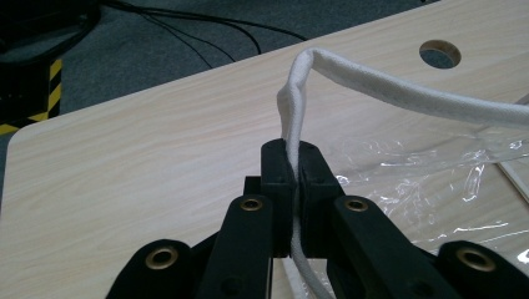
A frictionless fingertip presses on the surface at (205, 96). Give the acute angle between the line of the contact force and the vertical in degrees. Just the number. 0
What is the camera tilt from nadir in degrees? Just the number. 26
